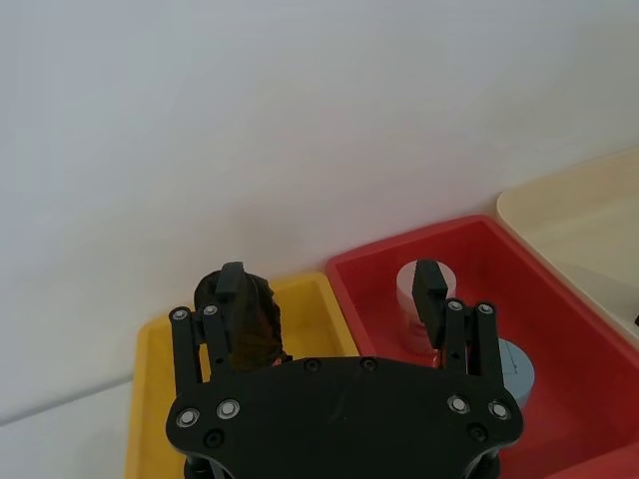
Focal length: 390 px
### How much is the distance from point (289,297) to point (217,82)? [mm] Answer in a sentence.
The actual distance between point (289,297) and point (217,82) is close to 205 mm.

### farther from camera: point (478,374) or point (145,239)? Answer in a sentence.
Of point (478,374) and point (145,239), the camera is farther from point (145,239).

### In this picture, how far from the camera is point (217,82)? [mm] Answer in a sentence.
Along the camera's viewing axis, point (217,82) is 271 mm out.

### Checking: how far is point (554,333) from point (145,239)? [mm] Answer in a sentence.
Measured point to point, point (554,333) and point (145,239) are 355 mm apart.

